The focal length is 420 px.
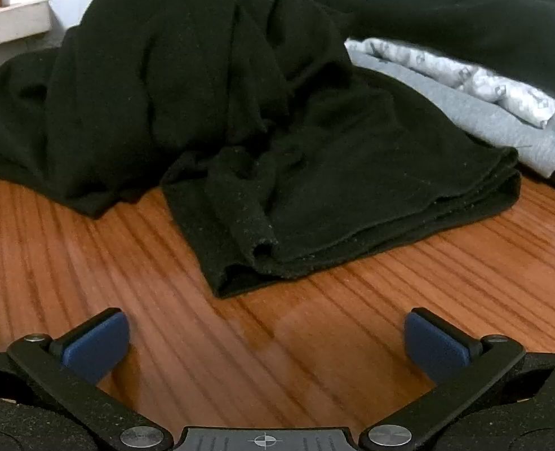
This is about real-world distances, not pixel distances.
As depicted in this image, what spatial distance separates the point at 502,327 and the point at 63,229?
8.58 inches

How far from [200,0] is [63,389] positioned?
223mm

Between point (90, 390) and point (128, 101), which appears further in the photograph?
point (128, 101)

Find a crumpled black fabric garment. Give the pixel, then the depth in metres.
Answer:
(202,107), 0.225 metres

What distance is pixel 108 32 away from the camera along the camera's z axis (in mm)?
206

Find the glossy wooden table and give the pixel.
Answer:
(343, 304)

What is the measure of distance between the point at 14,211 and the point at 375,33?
0.351m

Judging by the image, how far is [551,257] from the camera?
0.184 m

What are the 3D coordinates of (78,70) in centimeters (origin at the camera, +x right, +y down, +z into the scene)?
(-11.2, -8.8, 20.4)

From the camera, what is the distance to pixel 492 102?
0.906 ft

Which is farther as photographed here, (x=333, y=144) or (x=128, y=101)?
(x=333, y=144)

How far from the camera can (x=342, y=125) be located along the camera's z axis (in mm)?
273

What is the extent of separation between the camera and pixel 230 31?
225 millimetres

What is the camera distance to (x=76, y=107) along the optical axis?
211mm

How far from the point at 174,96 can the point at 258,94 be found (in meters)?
0.052

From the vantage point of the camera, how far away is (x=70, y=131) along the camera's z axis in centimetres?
21.4

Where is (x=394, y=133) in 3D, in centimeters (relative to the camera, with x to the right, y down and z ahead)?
(7.7, -6.1, 26.3)

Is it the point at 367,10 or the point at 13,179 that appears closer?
the point at 13,179

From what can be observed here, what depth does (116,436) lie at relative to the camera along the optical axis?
0.057 m
